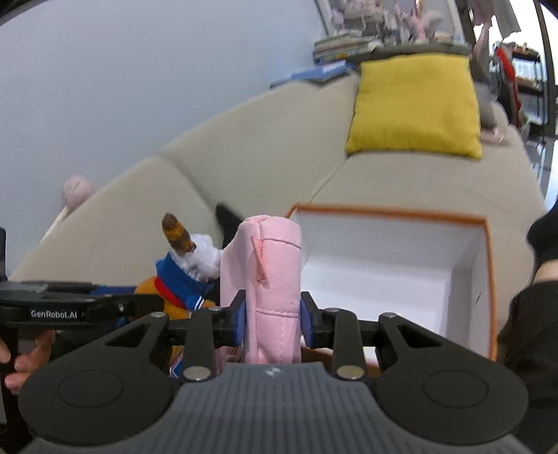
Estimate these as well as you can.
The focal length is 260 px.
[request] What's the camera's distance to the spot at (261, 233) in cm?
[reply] About 12.2 cm
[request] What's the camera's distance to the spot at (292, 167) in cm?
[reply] About 65.8 cm
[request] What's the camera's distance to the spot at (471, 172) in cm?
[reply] About 52.6 cm
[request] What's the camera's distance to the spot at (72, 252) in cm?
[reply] About 35.7 cm
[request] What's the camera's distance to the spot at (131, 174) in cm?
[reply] About 46.2 cm
